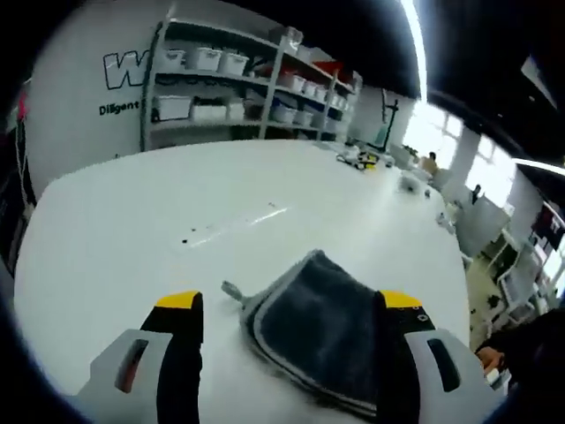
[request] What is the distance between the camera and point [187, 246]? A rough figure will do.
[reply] about 0.3 metres
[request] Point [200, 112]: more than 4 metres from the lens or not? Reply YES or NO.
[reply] NO
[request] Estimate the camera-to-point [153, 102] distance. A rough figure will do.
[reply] about 1.5 metres
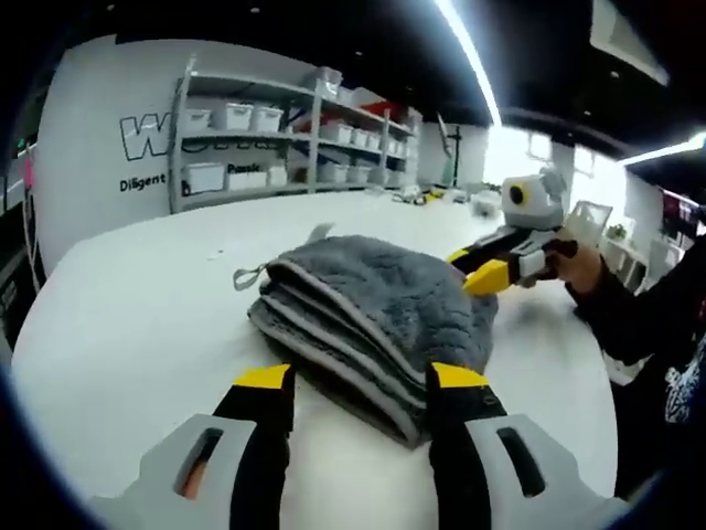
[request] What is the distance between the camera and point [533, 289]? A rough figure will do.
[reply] about 0.3 metres
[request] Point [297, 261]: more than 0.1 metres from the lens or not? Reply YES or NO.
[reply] YES
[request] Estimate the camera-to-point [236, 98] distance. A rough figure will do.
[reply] about 2.0 metres
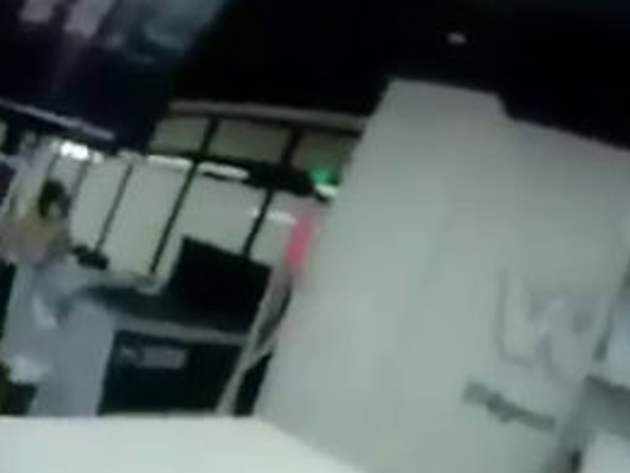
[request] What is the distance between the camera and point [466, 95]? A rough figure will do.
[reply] about 3.2 metres
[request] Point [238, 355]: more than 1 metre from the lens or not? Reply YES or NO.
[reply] YES
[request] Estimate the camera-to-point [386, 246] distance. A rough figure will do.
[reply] about 3.1 metres
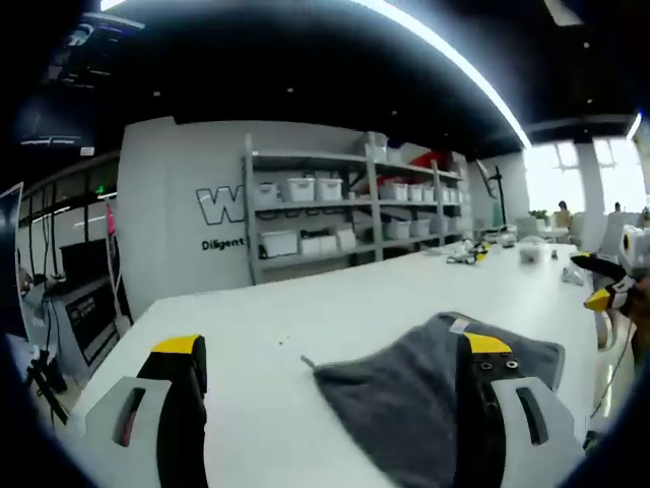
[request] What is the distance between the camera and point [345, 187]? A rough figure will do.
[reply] about 3.5 metres
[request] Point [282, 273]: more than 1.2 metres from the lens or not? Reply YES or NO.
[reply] YES
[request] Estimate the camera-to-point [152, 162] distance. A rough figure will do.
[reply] about 2.0 metres
